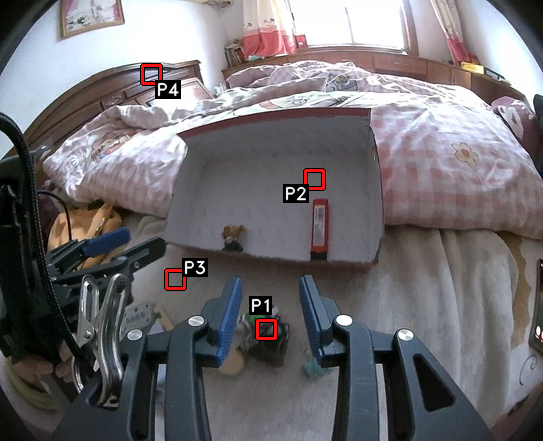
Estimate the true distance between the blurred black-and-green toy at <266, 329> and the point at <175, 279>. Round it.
About 18 cm apart.
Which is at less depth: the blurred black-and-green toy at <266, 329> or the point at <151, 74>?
The closer one is the blurred black-and-green toy at <266, 329>.
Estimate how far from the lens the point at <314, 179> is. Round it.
Estimated at 28 cm.
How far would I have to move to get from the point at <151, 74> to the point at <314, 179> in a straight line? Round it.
Around 166 cm.
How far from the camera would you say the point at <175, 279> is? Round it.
It's 27 cm away.
